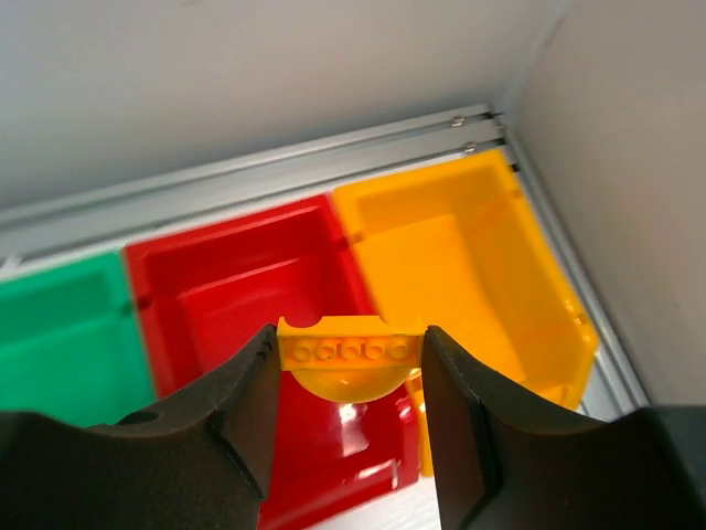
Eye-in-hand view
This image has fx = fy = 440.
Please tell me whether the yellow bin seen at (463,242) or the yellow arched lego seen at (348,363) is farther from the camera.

The yellow bin

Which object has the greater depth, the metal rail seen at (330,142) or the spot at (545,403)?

The metal rail seen at (330,142)

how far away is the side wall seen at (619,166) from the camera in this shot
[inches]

13.8 in

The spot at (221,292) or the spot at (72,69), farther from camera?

The spot at (221,292)

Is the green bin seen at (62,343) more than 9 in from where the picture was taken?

Yes

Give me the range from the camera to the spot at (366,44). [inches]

12.4 in

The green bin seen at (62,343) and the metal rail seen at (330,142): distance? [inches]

10.0 in

